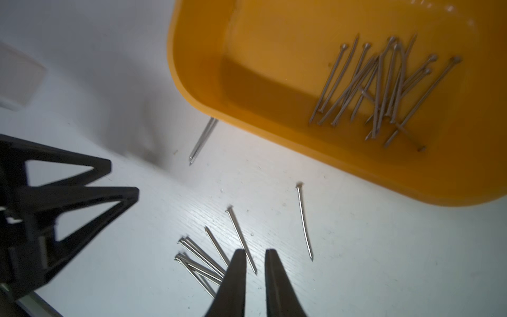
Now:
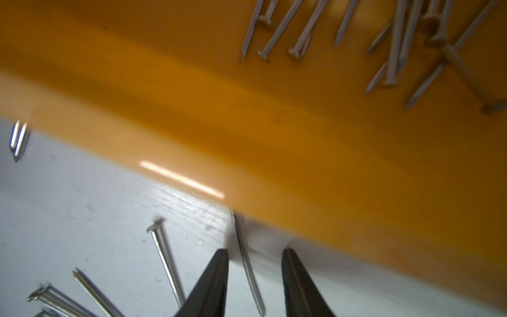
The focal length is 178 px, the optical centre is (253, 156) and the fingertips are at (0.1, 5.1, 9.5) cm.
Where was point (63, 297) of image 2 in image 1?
[194, 244]
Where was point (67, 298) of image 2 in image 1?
[196, 245]
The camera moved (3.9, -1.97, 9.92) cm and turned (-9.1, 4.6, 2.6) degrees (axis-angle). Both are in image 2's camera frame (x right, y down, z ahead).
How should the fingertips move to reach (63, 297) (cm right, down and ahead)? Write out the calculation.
Same point in image 1: (194, 244)
Lens distortion: small
Corrected for the turn = (194, 244) rotated by (9.1, -4.6, -2.6) degrees = (185, 216)
Disparity in x = 185 - 63 = 122 px
Pixels from centre = 185 - 253 = -68 px
Depth = (focal length * move right - pixels from centre * move ahead) / disparity = (178 * 3.9 - (-68) * 9.92) / 122 = (694.2 - (-674.56)) / 122 = 1368.76 / 122 = 11.2 cm
Right of the camera ~ -12.0 cm
Down from the camera ~ 8.2 cm
Offset = (right, down, depth) - fingertips = (-12.0, 8.2, 11.2) - (0.1, 5.1, 9.5) = (-12.1, 3.1, 1.7) cm
If I closed now, would that point be between the fingertips? no
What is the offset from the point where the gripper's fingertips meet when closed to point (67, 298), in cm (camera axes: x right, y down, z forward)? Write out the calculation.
Same point in image 1: (196, 245)
Lens distortion: small
Corrected for the turn = (196, 245) rotated by (9.1, -4.6, -2.6) degrees = (187, 217)
Disparity in x = 187 - 67 = 120 px
Pixels from centre = 187 - 253 = -66 px
Depth = (focal length * move right - pixels from centre * move ahead) / disparity = (178 * 3.9 - (-66) * 9.92) / 120 = (694.2 - (-654.72)) / 120 = 1348.92 / 120 = 11.2 cm
Right of the camera ~ -11.7 cm
Down from the camera ~ 8.4 cm
Offset = (right, down, depth) - fingertips = (-11.7, 8.4, 11.2) - (0.1, 5.1, 9.5) = (-11.8, 3.3, 1.7) cm
If I closed now, would that point be between the fingertips? no
